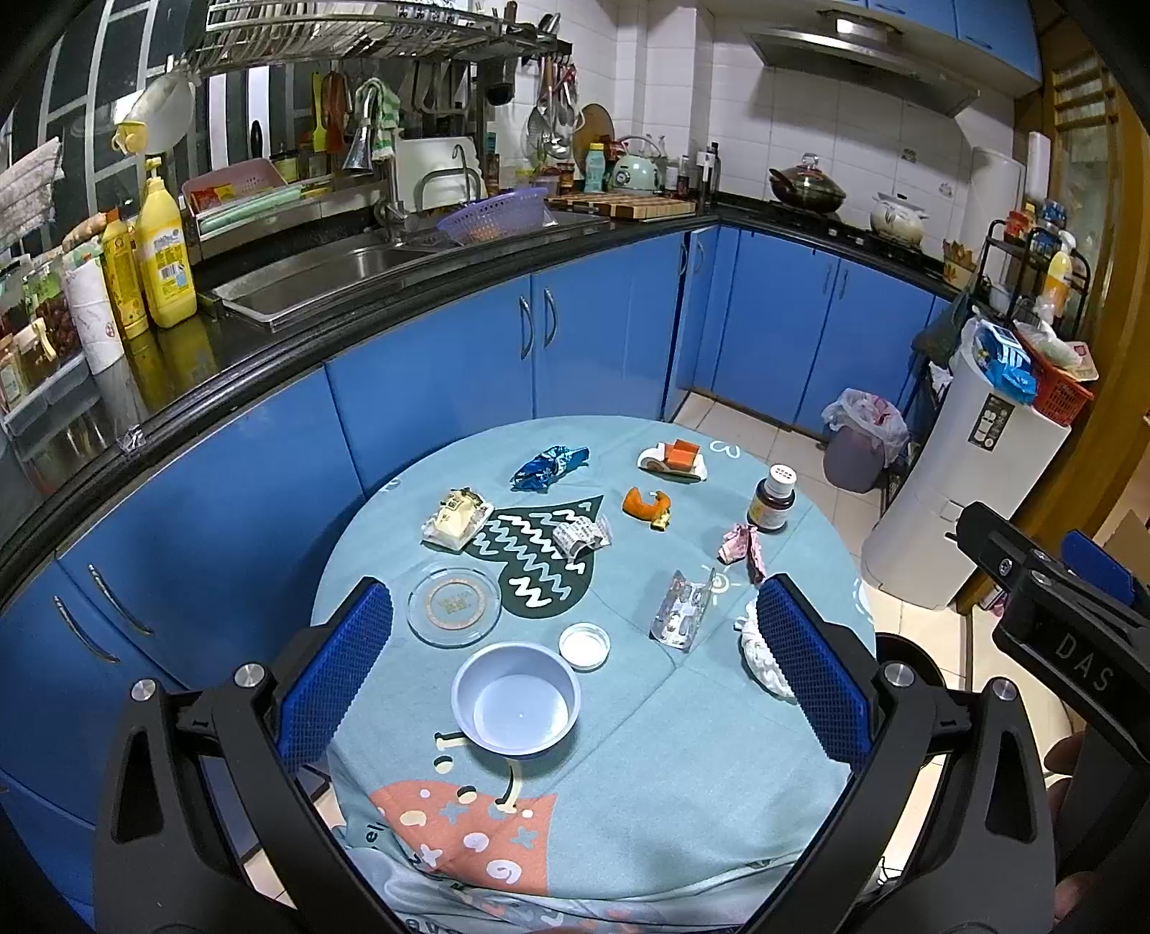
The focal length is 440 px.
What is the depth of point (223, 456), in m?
0.342
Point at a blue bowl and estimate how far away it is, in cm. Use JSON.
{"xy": [512, 695], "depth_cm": 29.7}
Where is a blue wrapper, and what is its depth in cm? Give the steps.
Position in the image: (548, 465)
Endpoints: (517, 490), (574, 449)
Span in pixels = sqrt((574 - 517)^2 + (490 - 449)^2) = 70 px
True span ≈ 8.2 cm
Distance from the camera = focal length * true span / span in pixels = 440 * 8.2 / 70 = 51.5 cm
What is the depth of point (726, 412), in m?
1.755
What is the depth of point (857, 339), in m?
1.310
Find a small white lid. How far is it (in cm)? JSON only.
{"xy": [584, 646], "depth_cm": 34.5}
